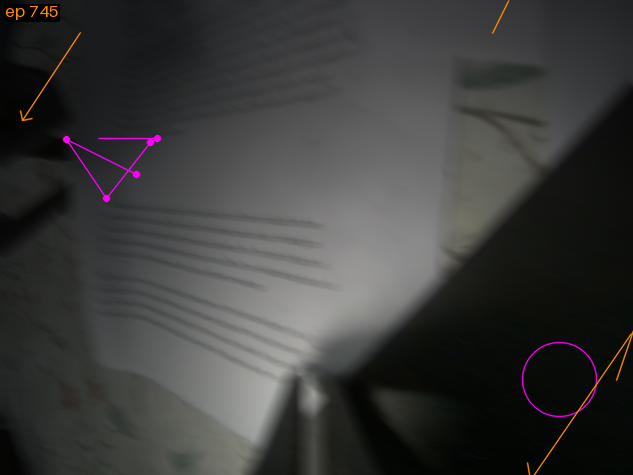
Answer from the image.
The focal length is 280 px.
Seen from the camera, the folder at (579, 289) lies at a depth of 6.5cm.
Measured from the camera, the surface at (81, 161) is 18.9cm away.
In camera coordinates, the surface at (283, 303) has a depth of 10.8cm.
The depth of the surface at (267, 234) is 10.9cm.
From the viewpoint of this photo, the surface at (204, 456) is 13.5cm away.
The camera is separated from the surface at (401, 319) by 8.6cm.
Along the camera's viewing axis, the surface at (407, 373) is 8.4cm out.
